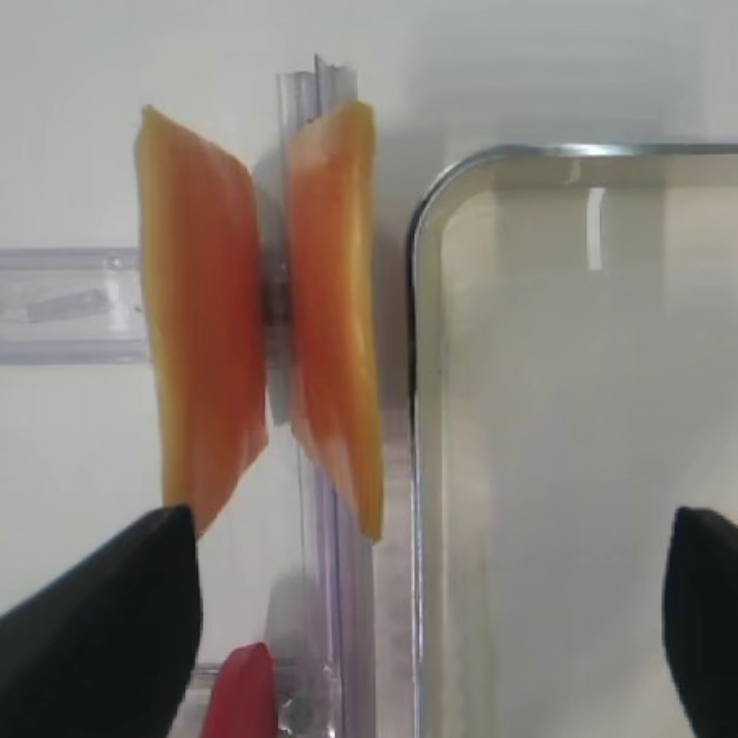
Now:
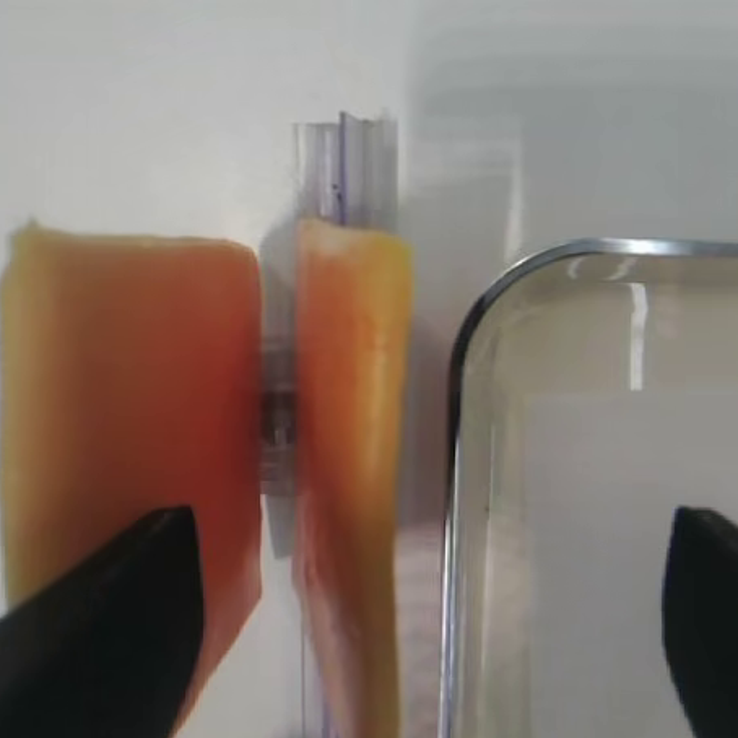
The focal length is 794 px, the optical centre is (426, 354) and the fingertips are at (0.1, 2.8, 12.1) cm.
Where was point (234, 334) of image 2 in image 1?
[244, 233]
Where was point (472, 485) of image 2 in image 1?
[428, 346]
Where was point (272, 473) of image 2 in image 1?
[273, 349]
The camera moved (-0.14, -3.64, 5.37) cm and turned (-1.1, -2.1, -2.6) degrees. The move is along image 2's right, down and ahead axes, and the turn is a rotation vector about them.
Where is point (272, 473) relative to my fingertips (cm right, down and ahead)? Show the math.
In image 1: (273, 349)
Lens distortion: small
Corrected for the turn = (273, 349) rotated by (1.1, 2.1, 2.6) degrees = (304, 328)
Disparity in y = 328 - 473 = -145 px
Pixels from centre = 328 - 354 = -26 px
Depth = (focal length × move down - pixels from centre × move ahead) / disparity = (794 × (-3.64) - (-26) × 5.37) / (-145) = (-2890.16 - (-139.62)) / (-145) = -2750.54 / (-145) = 19.0 cm
Right of the camera = (x - centre x) × depth / focal length = (272 - 426) × 19.0 / 794 = -3.7 cm
Down from the camera = (y - centre y) × depth / focal length = (473 - 354) × 19.0 / 794 = 2.8 cm
From the fingertips = (right, down, depth) - fingertips = (-3.7, 2.8, 19.0) - (0.1, 2.8, 12.1) = (-3.8, 0.0, 6.9) cm
Is that point where the fingertips would close? no
